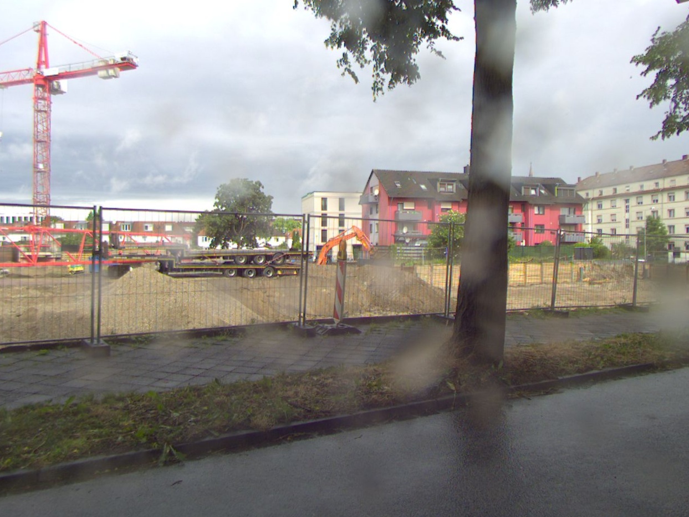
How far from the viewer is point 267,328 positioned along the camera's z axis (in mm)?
9309

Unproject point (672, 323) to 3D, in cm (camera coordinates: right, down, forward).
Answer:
(652, 125, 1151)

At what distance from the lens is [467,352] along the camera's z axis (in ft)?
22.7

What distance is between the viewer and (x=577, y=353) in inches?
316

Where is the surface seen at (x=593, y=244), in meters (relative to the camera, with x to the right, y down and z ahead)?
(34.67, -1.93, 79.48)

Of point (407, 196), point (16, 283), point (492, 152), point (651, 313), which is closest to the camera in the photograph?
point (492, 152)

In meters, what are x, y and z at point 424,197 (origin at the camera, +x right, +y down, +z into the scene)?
(11.68, -8.65, 81.04)

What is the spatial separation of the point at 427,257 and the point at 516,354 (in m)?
57.0

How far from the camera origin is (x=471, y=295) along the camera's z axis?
6984 mm

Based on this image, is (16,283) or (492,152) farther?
(16,283)

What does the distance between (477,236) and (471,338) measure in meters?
1.22

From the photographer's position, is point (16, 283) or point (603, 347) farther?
point (16, 283)

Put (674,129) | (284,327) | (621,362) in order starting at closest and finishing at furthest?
(621,362)
(284,327)
(674,129)

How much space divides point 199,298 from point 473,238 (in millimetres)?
16386

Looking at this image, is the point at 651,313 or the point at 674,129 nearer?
the point at 651,313

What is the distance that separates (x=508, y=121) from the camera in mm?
7012

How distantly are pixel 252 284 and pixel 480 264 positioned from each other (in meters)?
28.8

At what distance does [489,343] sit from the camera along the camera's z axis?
6.97 metres

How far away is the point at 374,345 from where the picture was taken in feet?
27.4

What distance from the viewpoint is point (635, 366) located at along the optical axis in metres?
8.12

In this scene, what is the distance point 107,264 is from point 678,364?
32.6 m

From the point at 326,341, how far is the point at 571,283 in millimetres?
55177

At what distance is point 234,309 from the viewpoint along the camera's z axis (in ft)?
73.9
